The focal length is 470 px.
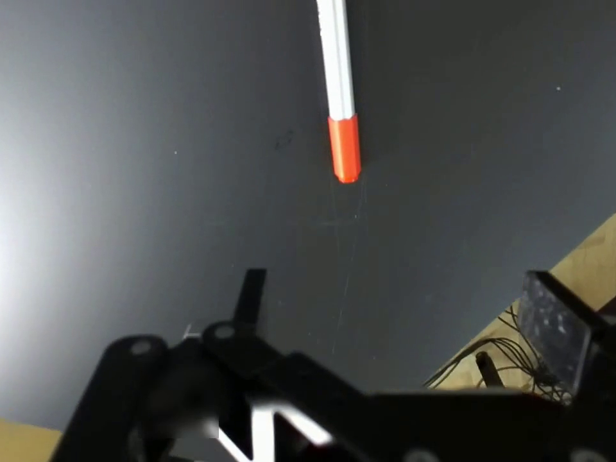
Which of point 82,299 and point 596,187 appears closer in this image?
point 596,187

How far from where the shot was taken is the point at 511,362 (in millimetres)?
1733

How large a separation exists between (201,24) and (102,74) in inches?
2.82

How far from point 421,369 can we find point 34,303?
383 mm

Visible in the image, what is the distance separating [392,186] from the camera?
0.366m

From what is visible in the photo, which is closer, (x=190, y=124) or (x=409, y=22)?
(x=409, y=22)

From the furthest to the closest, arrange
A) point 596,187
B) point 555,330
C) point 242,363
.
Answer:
point 596,187, point 555,330, point 242,363

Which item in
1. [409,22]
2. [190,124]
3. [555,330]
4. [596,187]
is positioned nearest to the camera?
[555,330]

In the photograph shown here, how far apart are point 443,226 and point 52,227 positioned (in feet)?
1.024

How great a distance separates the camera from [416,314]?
456 mm

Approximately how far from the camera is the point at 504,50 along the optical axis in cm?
31.0

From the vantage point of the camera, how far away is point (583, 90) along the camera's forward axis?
1.088ft

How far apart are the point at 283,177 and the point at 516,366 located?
168.6 centimetres

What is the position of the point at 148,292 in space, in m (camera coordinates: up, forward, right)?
(-0.054, 0.413, -0.140)

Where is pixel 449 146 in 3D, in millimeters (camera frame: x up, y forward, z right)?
(63, 350, 105)

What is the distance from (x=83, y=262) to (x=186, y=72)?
0.186m

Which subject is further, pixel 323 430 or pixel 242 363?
pixel 242 363

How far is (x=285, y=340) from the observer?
0.463 metres

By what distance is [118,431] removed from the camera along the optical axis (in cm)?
8.3

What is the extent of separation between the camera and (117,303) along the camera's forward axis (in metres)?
0.417

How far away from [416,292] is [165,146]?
0.839 feet

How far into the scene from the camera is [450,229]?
396mm

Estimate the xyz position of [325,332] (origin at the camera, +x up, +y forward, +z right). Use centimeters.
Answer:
(-9.9, 46.1, 1.7)
